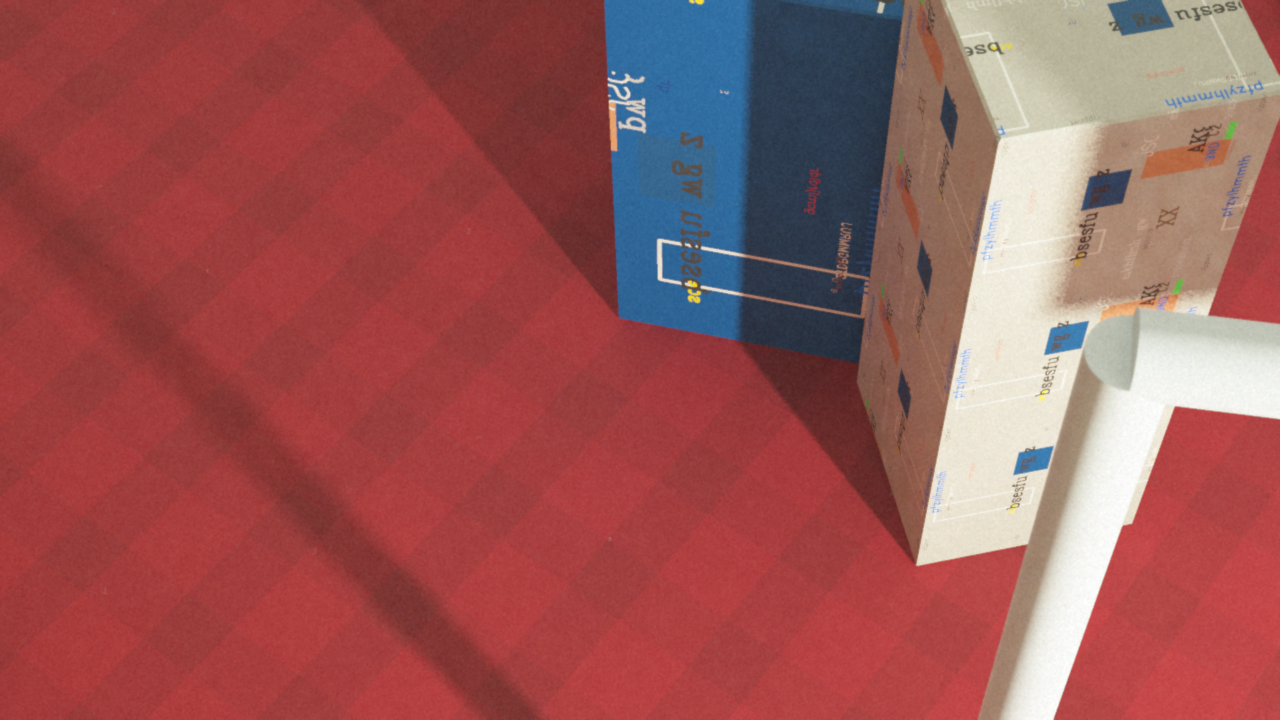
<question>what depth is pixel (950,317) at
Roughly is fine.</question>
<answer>54 centimetres</answer>
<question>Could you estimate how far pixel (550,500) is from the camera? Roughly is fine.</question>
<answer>65 centimetres</answer>
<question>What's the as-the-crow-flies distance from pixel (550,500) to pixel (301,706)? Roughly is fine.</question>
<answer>10 centimetres</answer>
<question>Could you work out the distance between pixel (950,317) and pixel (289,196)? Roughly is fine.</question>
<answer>28 centimetres</answer>
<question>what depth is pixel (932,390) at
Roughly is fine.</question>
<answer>57 centimetres</answer>
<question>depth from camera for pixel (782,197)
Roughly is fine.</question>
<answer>62 centimetres</answer>
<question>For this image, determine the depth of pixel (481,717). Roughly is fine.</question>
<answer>61 centimetres</answer>
